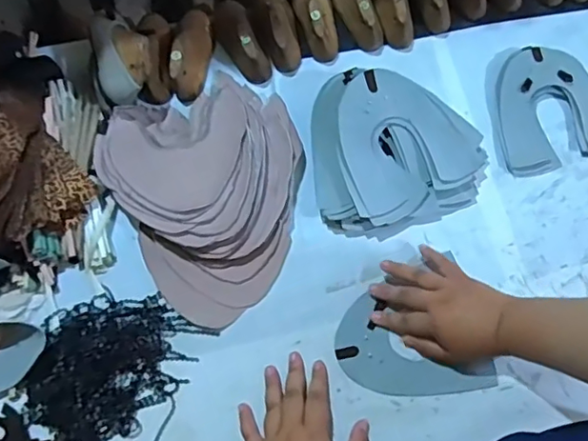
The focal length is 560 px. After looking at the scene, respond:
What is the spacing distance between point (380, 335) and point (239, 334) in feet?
0.52

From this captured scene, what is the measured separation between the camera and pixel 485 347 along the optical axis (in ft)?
1.82

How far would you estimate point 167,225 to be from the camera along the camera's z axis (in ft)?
2.16

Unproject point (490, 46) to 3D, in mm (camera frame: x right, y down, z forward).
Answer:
(271, -241, 739)

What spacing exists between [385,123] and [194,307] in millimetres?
311

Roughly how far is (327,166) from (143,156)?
0.22 metres

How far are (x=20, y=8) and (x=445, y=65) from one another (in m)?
0.66

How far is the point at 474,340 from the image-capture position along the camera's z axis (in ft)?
1.84

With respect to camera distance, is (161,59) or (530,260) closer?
(530,260)

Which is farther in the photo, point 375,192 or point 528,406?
point 375,192

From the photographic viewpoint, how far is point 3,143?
2.261 ft

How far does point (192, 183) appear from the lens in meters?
0.67

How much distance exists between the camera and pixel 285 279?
669mm

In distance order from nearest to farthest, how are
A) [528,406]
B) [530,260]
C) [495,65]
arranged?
[528,406] < [530,260] < [495,65]

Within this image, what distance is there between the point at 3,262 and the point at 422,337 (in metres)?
0.47

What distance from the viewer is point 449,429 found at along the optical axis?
0.58 metres

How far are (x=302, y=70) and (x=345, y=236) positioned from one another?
252 millimetres

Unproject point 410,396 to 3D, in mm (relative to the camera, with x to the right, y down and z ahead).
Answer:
(128, 192, 603)

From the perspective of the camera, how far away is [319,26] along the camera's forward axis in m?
0.73

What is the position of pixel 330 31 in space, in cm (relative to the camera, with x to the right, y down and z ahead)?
(5.0, -25.4, 75.0)

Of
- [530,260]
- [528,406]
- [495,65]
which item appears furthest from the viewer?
[495,65]

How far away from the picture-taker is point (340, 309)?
2.127 ft

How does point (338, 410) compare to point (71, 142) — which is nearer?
point (338, 410)
